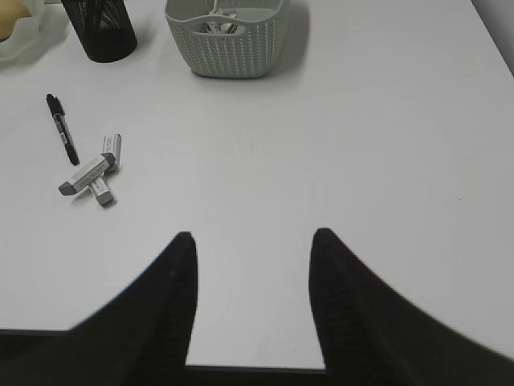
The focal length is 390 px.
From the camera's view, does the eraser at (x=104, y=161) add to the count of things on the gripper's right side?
No
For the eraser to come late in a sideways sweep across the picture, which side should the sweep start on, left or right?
Right
